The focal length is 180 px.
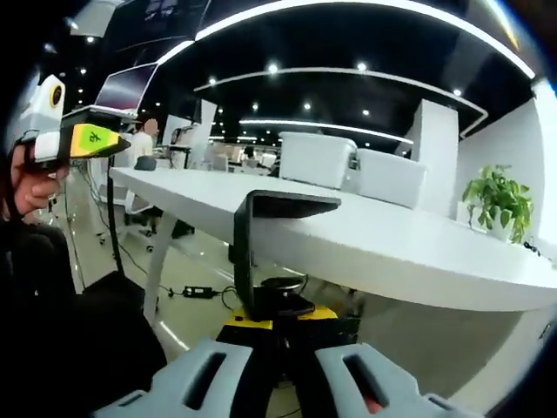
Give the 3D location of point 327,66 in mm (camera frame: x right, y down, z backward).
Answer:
(702, -2500, -2461)

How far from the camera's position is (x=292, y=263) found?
107 millimetres

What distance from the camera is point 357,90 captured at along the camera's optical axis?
2950 mm

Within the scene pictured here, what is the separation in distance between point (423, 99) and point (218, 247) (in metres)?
3.784

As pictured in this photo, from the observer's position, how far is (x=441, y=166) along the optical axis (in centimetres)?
213.3

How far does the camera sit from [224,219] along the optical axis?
5.08 inches

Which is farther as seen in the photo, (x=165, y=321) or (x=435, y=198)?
(x=435, y=198)

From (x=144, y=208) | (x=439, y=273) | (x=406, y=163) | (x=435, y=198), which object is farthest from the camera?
(x=435, y=198)

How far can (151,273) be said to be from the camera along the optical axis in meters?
0.558

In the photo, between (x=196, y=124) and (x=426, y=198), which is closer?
(x=196, y=124)

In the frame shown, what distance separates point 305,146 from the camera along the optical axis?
975 mm

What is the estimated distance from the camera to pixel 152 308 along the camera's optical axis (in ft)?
1.887

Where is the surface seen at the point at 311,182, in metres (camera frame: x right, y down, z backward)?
(0.131, -0.147, -1.011)

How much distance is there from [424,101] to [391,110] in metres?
1.141

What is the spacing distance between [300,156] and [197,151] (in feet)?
11.442

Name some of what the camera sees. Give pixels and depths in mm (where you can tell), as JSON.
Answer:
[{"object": "black C-shaped clamp fixture", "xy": [250, 252]}, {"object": "white desk", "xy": [409, 257], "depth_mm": 86}]

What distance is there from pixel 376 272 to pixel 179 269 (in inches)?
56.81

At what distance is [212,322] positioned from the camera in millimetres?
778
